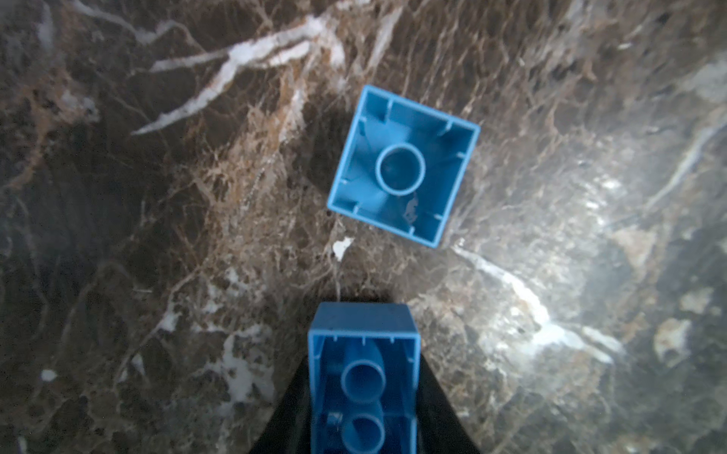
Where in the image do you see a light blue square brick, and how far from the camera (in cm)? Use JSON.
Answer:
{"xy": [403, 165], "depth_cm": 8.2}

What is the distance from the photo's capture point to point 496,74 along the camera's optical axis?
85 mm

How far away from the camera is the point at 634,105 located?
0.274ft

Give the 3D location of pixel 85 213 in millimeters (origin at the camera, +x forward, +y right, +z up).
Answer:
(99, -106, 2)

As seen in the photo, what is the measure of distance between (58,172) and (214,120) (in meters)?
0.07

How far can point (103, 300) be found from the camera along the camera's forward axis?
0.337ft

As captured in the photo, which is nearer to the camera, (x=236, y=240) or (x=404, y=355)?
(x=404, y=355)

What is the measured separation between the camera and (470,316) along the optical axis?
0.09 m

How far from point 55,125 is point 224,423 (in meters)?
0.13

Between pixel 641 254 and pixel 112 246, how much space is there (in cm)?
19.5

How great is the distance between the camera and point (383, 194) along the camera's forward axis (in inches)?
3.47

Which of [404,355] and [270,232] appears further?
[270,232]

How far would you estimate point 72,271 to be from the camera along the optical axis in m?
0.10

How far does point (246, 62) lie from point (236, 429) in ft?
0.44

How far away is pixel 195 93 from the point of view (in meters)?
0.09

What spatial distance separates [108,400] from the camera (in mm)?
108

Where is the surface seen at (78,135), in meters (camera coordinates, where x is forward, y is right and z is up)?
(0.096, -0.106, 0.030)

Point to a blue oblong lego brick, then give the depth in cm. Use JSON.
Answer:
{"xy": [362, 377], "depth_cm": 7.6}
